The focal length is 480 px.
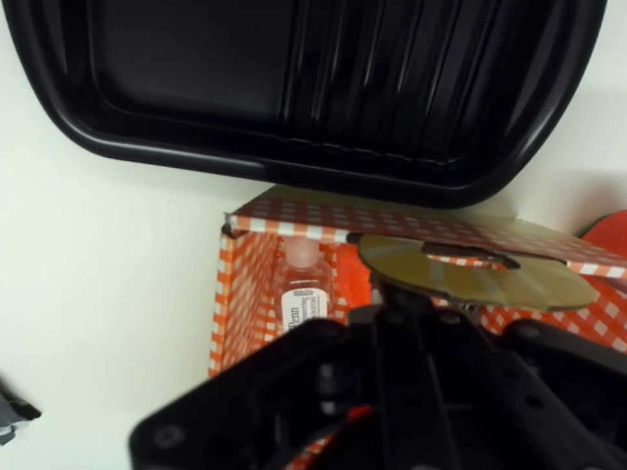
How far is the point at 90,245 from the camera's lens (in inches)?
11.88

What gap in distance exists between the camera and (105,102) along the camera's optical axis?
0.828ft

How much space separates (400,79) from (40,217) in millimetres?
228

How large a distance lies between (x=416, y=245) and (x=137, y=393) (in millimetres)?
282

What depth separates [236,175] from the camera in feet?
0.813

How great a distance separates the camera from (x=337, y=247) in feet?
0.945

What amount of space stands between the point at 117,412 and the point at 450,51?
351 millimetres

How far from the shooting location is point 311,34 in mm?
237

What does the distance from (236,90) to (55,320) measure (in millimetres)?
212

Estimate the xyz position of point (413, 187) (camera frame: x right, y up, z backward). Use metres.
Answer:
(0.051, 0.024, -0.245)

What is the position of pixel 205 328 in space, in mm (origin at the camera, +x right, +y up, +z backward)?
(-75, -65, -332)

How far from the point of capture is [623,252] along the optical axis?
25.2cm

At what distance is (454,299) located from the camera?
0.141 meters

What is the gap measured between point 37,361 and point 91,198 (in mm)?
153

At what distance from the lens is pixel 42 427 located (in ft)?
1.281

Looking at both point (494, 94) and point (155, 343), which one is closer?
point (494, 94)

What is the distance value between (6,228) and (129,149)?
12.3cm

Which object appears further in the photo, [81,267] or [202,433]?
[81,267]

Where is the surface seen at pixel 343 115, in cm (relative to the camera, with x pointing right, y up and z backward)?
(1.6, 6.4, -25.6)

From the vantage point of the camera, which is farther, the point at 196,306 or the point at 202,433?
the point at 196,306

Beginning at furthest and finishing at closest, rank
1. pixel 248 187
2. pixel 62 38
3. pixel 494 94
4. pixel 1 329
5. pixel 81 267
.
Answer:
pixel 1 329, pixel 81 267, pixel 248 187, pixel 494 94, pixel 62 38

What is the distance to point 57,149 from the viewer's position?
0.890 ft

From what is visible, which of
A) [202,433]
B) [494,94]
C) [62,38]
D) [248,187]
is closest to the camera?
[202,433]
